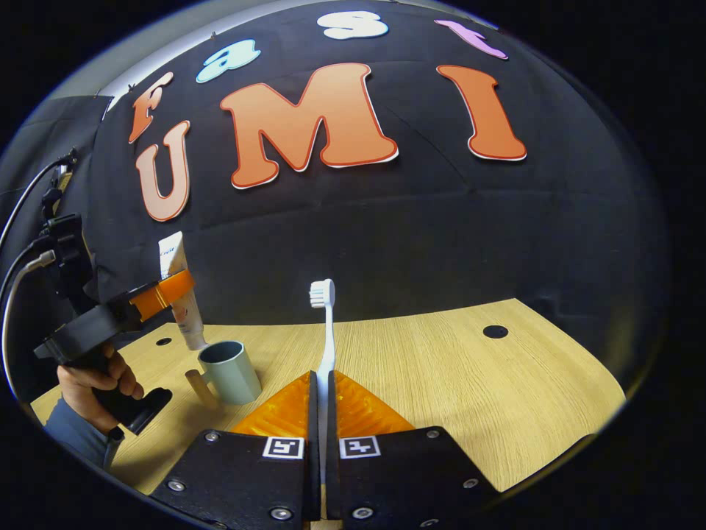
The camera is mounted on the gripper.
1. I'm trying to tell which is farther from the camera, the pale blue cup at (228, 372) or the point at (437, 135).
point at (437, 135)
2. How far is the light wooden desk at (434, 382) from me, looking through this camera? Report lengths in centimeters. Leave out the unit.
29.6
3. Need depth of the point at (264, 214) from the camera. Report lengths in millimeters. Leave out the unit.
484
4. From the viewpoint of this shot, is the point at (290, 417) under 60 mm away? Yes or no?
no
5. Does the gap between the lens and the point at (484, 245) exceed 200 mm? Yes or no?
yes
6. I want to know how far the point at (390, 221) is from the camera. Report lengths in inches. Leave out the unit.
18.2
